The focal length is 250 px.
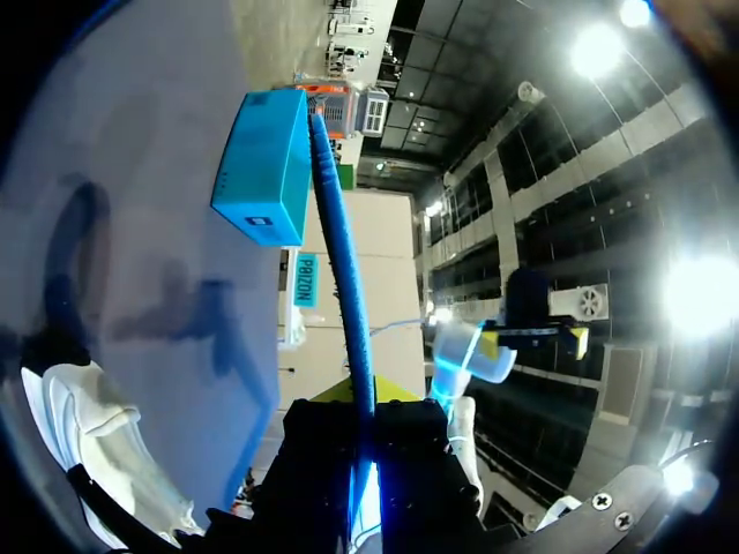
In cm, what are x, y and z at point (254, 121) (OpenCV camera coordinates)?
(-23.3, -33.2, 38.4)

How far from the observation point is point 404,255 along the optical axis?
2.72 m

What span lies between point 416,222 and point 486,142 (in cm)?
353.4

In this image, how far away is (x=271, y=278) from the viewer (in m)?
0.89

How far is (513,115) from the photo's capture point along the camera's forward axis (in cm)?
434.2

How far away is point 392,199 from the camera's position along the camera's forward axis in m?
2.87

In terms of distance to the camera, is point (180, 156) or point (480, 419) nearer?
point (180, 156)

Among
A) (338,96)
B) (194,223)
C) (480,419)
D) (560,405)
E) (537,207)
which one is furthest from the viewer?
(480,419)

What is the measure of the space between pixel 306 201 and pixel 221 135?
413mm

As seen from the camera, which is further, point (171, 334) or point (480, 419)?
point (480, 419)

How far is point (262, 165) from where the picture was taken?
38.0 centimetres

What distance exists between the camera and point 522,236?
472.6 centimetres

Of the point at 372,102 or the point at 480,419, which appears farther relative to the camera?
the point at 480,419

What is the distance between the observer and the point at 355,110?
2.54m

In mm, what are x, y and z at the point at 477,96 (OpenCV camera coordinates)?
(2986, -5069, 4688)

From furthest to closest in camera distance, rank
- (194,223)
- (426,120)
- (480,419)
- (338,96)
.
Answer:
(426,120), (480,419), (338,96), (194,223)

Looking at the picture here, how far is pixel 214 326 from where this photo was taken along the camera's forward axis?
1.344 feet

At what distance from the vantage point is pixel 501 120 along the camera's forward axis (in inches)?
186.75

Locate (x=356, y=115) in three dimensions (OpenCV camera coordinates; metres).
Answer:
(-0.147, -2.162, 2.631)

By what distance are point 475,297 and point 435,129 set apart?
5213 millimetres

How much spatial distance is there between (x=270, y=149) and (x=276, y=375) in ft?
2.91

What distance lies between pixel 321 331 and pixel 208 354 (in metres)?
1.90

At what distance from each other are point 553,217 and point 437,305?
4.32m
